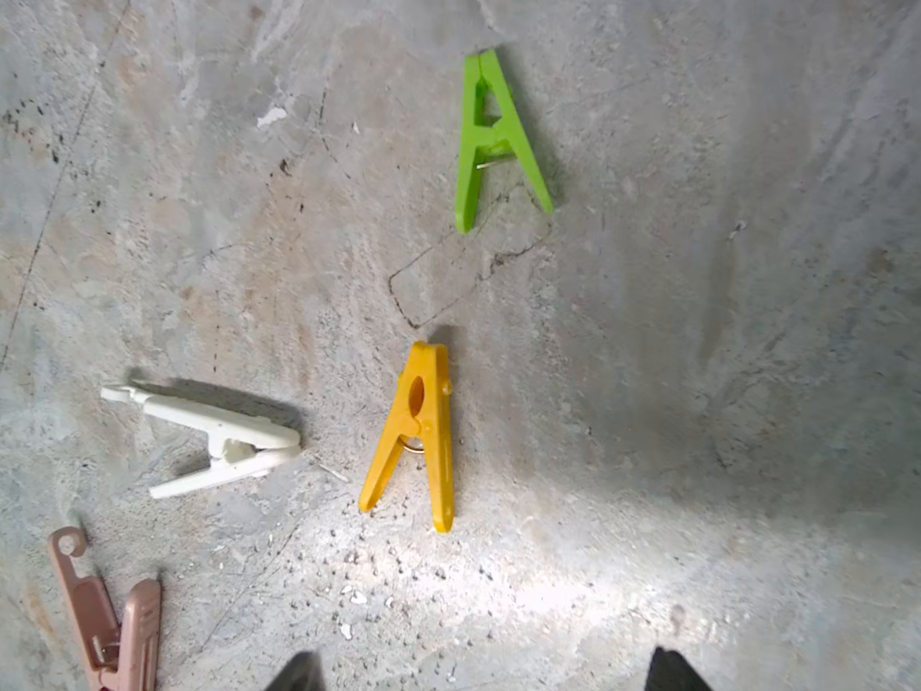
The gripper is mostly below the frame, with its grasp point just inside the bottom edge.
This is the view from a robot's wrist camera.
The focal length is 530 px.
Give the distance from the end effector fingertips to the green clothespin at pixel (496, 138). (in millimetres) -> roughly 133 millimetres
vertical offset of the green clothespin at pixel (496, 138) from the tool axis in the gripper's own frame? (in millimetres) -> up by 78 millimetres
